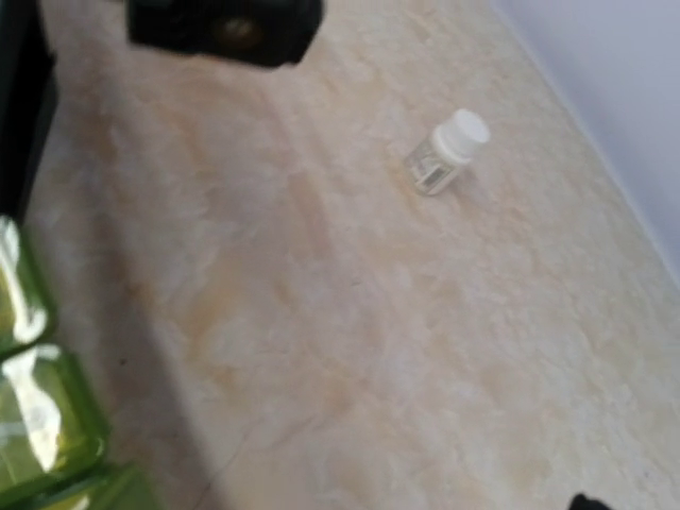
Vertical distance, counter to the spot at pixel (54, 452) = 11.5 centimetres
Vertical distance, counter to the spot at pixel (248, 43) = 13.9 centimetres
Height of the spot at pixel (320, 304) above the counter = 0.0 centimetres
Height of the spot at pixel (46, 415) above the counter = 11.6 centimetres
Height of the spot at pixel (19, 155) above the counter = 10.9 centimetres
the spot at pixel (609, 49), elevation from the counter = 7.4 centimetres
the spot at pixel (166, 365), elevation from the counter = 0.0 centimetres
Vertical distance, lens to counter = 23.4 centimetres
